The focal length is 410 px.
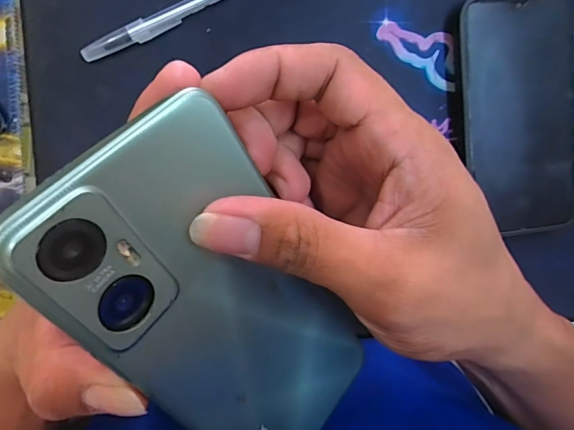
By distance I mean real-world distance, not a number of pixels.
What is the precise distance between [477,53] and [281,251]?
0.213 metres

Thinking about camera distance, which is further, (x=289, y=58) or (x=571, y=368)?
(x=571, y=368)

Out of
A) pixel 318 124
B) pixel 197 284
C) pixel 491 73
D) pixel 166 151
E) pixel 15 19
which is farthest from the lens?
pixel 491 73

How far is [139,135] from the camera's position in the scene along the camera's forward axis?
0.117 metres

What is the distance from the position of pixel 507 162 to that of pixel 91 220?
26.3 centimetres

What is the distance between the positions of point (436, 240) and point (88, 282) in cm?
10.4

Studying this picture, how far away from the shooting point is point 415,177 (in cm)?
13.5

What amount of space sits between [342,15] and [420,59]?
0.194 ft

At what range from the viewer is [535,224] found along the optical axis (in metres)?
0.279

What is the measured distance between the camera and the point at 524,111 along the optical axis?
26.9 cm

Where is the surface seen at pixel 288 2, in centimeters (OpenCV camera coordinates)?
(0.1, -13.4, 25.3)

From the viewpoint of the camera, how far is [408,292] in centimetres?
12.4

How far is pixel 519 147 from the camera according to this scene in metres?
0.273

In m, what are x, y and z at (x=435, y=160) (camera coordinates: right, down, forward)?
(0.049, -0.018, 0.135)

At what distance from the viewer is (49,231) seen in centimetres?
10.6

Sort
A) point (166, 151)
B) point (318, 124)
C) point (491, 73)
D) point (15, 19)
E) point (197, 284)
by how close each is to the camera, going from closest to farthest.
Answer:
point (166, 151)
point (197, 284)
point (318, 124)
point (15, 19)
point (491, 73)

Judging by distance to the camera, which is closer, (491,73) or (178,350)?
(178,350)

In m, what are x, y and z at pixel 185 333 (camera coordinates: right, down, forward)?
(-0.034, 0.040, 0.146)

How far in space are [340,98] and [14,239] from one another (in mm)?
101

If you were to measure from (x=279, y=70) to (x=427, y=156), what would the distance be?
2.25 inches

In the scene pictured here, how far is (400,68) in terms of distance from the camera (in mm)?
265

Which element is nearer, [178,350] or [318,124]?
[178,350]

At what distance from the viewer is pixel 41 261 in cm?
10.6
